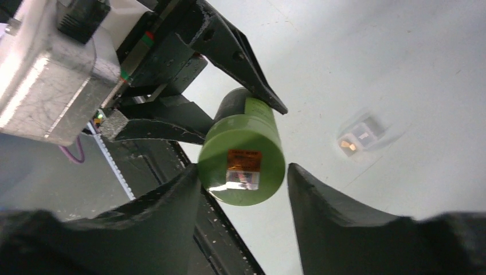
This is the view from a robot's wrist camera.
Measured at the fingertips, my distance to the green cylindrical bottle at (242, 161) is 2.0 centimetres.
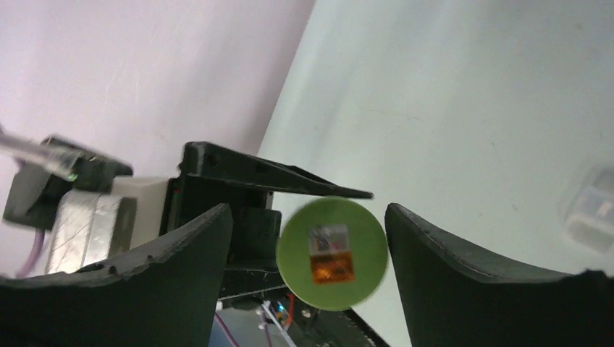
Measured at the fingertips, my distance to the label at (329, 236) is 1.9 centimetres.
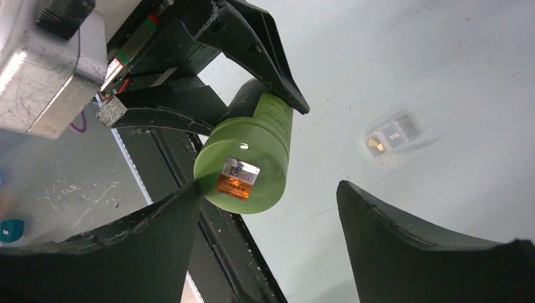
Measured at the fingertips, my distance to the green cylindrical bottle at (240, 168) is 2.3 centimetres.
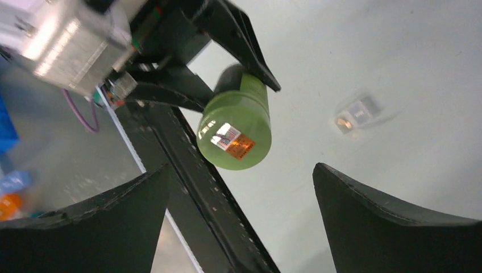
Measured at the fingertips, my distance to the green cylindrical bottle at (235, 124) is 2.5 centimetres.
